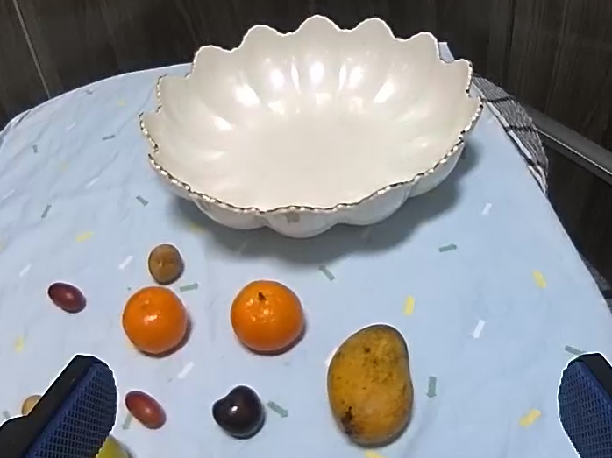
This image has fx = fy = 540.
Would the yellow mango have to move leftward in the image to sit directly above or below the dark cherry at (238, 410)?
yes

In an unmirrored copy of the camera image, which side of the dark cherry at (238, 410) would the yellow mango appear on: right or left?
right

